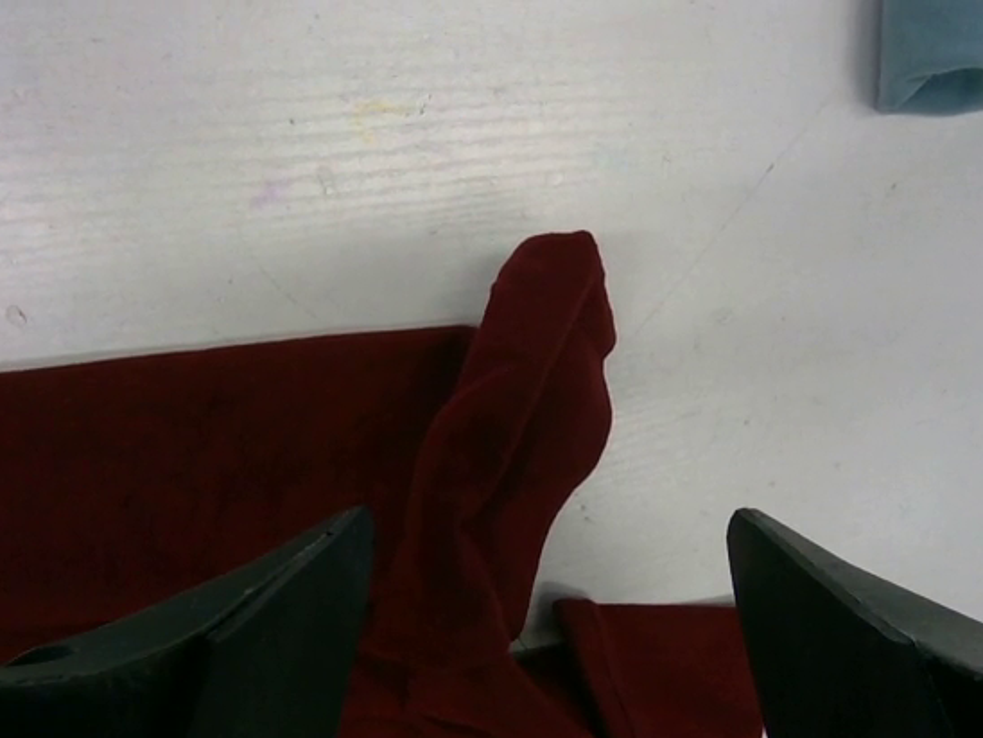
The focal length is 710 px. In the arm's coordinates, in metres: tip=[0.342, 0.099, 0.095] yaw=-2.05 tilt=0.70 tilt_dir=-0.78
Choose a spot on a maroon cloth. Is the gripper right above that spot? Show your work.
Maroon cloth: at (130, 480)
Spot straight below the gripper: (506, 466)
Offset right in the picture ≈ -0.107 m
Offset up in the picture ≈ -0.006 m
Picture right, in the arm's axes = (cos(yaw), sin(yaw)) = (cos(-2.05), sin(-2.05)) = (-0.461, -0.887)
Picture up, in the arm's axes = (-sin(yaw), cos(yaw)) = (0.887, -0.461)
Move = offset right × picture right + offset up × picture up = -0.107 × (-0.461, -0.887) + (-0.006) × (0.887, -0.461) = (0.044, 0.098) m
New position = tip + move = (0.342, 0.099) + (0.044, 0.098) = (0.386, 0.197) m
Length of the move = √(0.044² + 0.098²) = 0.107 m
Lined up (within 0.02 m)? 0.107 ≥ 0.02, so no
